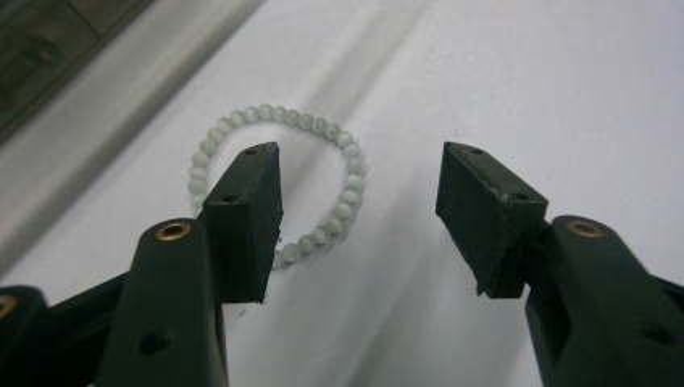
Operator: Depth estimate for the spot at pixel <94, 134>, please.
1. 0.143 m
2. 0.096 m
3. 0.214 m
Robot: 1. 0.143 m
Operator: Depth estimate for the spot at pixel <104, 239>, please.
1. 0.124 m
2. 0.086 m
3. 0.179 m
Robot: 1. 0.124 m
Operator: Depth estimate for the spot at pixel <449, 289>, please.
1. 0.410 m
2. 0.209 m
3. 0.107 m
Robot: 3. 0.107 m
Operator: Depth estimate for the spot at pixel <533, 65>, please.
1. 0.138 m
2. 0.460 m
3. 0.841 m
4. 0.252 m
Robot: 1. 0.138 m
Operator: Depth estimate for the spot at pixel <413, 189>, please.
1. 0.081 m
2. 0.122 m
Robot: 2. 0.122 m
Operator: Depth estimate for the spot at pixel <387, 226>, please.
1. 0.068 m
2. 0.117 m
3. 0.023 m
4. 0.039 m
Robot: 2. 0.117 m
